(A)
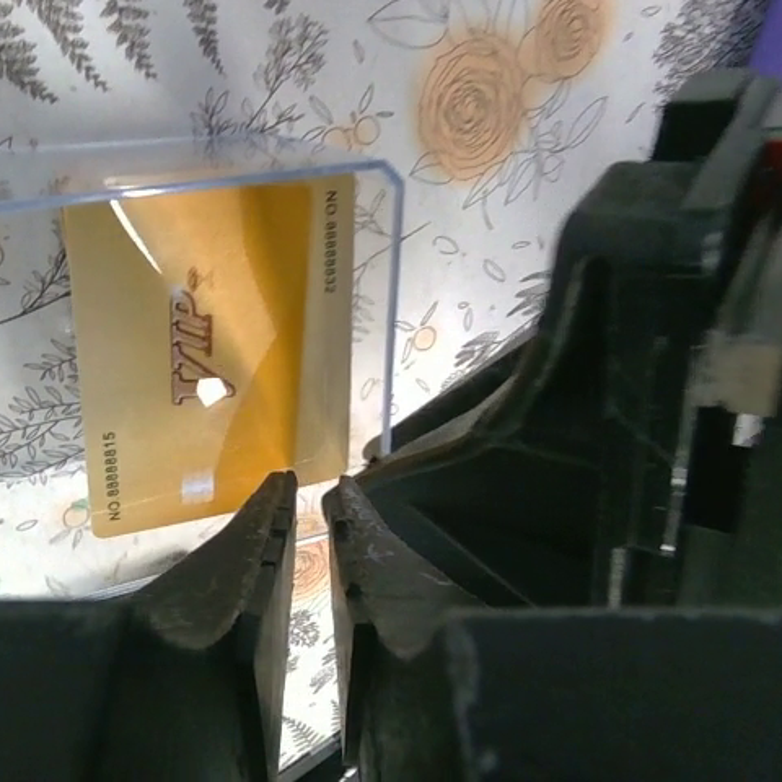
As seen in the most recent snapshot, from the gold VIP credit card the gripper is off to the right.
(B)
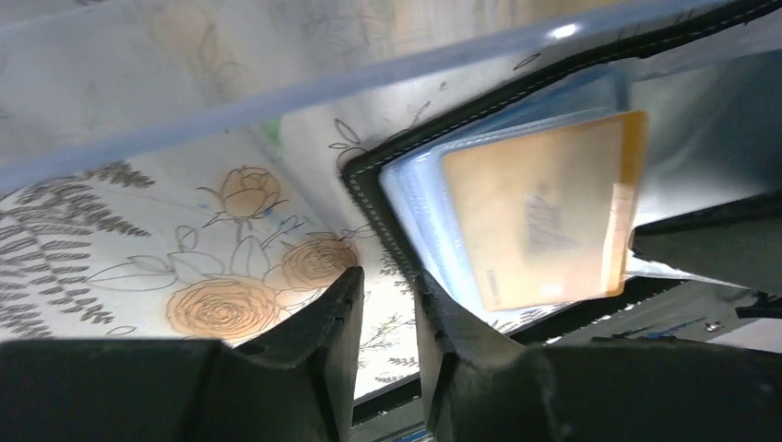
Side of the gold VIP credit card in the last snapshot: right.
